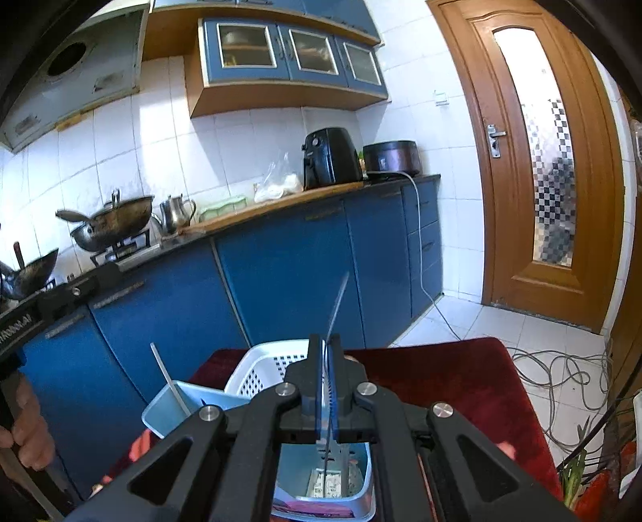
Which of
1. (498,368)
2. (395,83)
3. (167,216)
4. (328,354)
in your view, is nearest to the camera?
(328,354)

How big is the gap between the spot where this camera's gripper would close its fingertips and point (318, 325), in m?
0.743

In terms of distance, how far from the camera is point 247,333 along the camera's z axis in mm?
693

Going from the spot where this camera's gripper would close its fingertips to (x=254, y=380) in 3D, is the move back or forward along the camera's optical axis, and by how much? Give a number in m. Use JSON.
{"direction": "forward", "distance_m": 0.179}

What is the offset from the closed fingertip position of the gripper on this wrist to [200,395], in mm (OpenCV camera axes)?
(-116, 73, 63)

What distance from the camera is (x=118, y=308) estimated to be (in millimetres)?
445

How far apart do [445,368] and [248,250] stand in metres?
0.552

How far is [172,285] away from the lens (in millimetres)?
532

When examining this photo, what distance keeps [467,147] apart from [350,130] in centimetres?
76.7

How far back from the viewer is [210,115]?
2.930 ft

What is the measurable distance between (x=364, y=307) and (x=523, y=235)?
948 millimetres

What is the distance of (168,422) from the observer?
17.2 centimetres

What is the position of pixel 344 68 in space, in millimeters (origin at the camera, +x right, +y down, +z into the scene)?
(119, -1106, 936)

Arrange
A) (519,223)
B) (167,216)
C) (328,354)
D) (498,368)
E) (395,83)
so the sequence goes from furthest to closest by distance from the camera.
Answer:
(395,83) > (519,223) > (167,216) > (498,368) > (328,354)

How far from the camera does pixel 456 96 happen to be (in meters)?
0.894

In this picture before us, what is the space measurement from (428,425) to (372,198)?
0.953 meters

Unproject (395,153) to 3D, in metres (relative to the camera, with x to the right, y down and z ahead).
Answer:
(0.376, -0.645, 1.117)

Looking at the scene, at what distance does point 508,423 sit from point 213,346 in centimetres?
68.5

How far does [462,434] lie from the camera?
0.053 meters

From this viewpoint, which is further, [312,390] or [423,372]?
[423,372]

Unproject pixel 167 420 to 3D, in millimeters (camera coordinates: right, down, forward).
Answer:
(-148, 136, 173)

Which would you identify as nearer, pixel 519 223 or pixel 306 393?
pixel 306 393

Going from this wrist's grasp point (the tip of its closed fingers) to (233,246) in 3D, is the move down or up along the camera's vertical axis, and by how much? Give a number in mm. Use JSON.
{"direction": "up", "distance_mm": 121}

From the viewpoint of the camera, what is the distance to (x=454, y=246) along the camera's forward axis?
1326mm

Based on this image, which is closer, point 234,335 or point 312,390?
point 312,390

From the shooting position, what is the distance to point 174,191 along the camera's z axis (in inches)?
34.91

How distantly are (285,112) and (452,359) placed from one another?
137.9 cm
